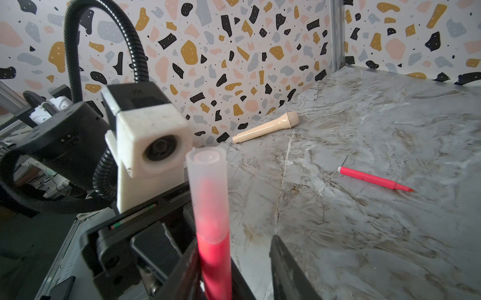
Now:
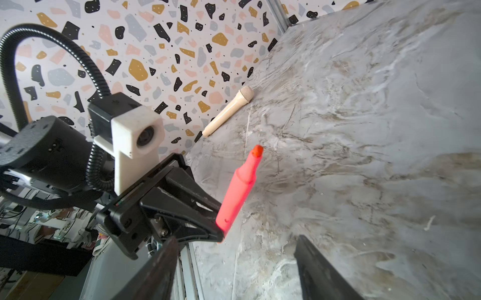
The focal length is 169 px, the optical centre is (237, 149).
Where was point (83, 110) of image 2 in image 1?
[120, 73]
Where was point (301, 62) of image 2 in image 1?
[357, 112]
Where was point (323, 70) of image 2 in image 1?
[383, 133]
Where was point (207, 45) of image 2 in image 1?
[263, 53]
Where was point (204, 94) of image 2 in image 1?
[242, 99]
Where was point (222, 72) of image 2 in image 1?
[267, 84]
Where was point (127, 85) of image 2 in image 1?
[173, 64]
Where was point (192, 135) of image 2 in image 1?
[216, 134]
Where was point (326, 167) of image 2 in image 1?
[381, 241]
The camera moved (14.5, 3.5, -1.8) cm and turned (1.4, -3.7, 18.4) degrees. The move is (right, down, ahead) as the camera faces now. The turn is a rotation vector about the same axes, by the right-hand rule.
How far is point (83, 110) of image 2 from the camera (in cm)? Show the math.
Same point in image 1: (120, 73)
Lens distortion: small, but non-square pixels can throw off triangulation
Estimated depth ≈ 56.7 cm
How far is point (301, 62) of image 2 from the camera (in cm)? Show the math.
Same point in image 1: (357, 112)
Lens distortion: small, but non-square pixels can throw off triangulation
Estimated depth ≈ 48.5 cm
